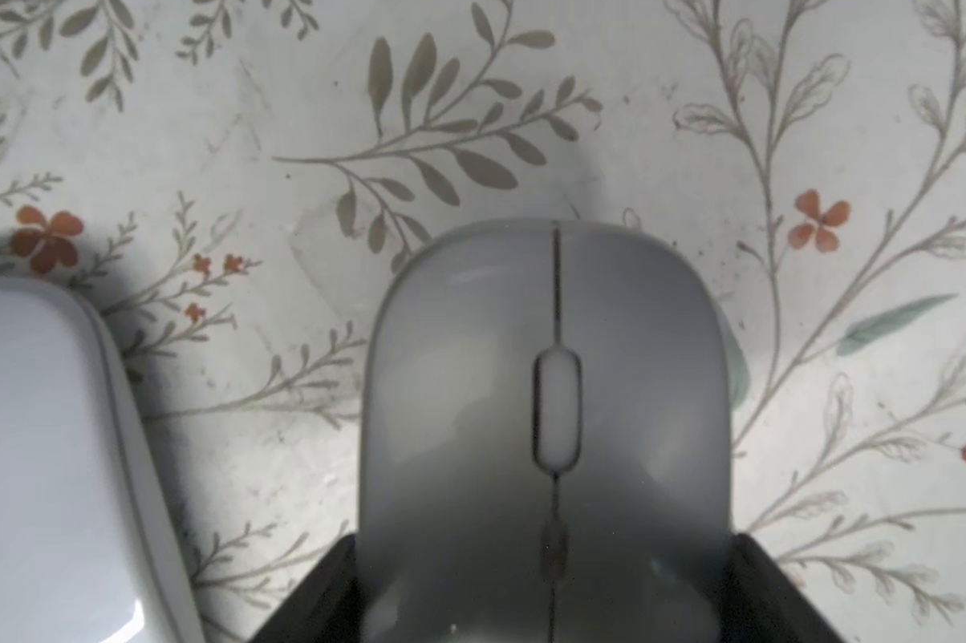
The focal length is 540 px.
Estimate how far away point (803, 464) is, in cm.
13.1
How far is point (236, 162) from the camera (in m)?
0.12
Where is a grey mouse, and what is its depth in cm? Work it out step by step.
Location: (545, 533)
Endpoints: (359, 483), (729, 483)
Size in pixels = 729 - 359 = 370 px
Physical size ~ 5.5 cm
Depth = focal length * physical size / size in pixels = 540 * 5.5 / 370 = 8.0 cm
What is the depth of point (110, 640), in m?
0.11
